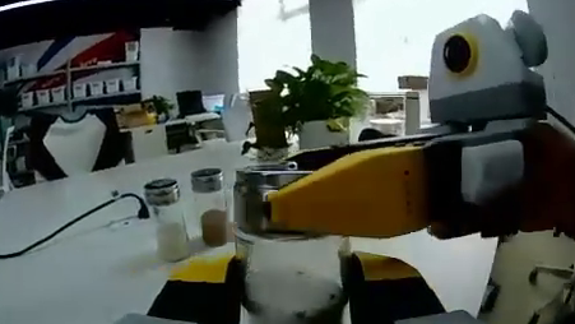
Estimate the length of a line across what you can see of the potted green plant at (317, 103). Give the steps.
Actual size ≈ 30.2 cm
Opposite edges: (282, 118), (357, 88)
Size in the image = √((357 − 282)² + (118 − 88)²) = 81 px
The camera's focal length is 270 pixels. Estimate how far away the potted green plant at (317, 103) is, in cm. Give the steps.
Depth = focal length × actual size / size in the image = 270 × 30.2 / 81 = 100.7 cm
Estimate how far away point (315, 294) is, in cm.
7.9
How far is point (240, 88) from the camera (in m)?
4.420
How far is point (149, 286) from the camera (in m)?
0.291
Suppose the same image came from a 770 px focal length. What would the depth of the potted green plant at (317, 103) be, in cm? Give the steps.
Depth = focal length × actual size / size in the image = 770 × 30.2 / 81 = 287.1 cm
